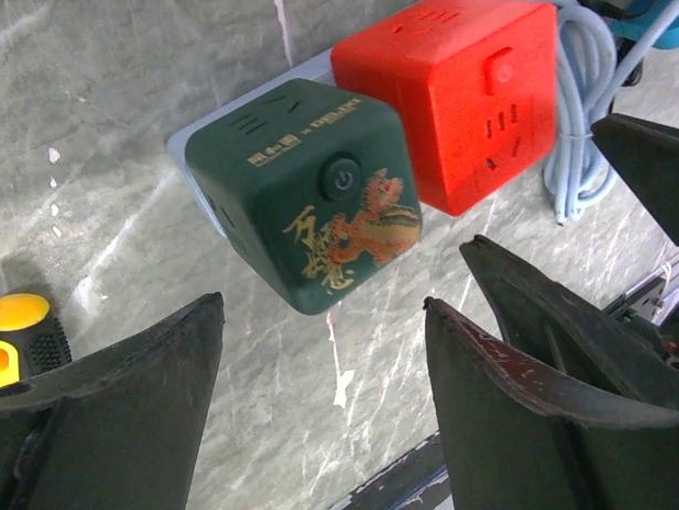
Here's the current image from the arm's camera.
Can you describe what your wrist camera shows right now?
I see a dark green cube with a gold and orange dragon-like design and a power button, next to a red cube-shaped device, on a grey marbled surface. A bundled pale blue cable lies near the red one, and part of a yellow and black object shows at the left. Dark gripper fingers reach in from the lower edge and the right side.
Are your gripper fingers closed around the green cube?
No, the green cube is not being gripped.
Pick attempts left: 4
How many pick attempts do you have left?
4 pick attempts
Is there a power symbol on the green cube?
Yes, on its round button.
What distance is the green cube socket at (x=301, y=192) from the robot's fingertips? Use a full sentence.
The gap from the gripper tips to the green cube socket at (x=301, y=192) is around 1.5 inches.
